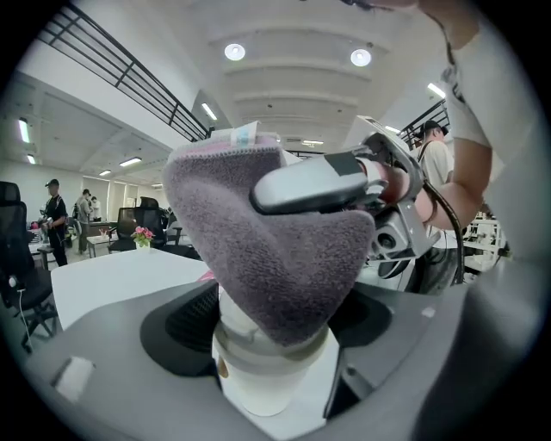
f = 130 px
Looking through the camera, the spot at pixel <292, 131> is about 6.93 m away.
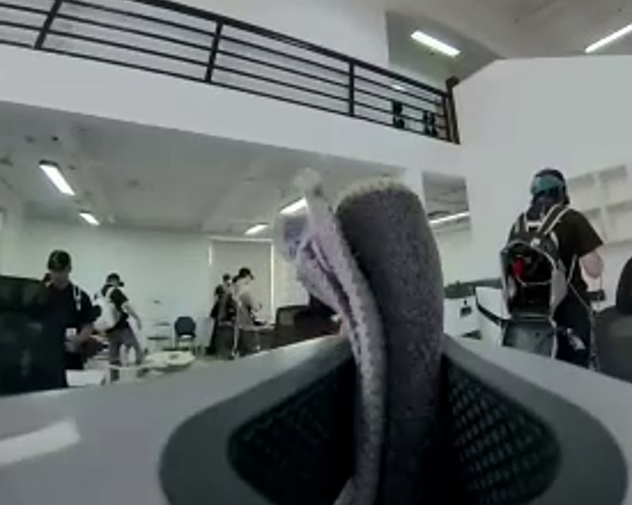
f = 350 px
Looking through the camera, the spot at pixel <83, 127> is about 3.23 m away.
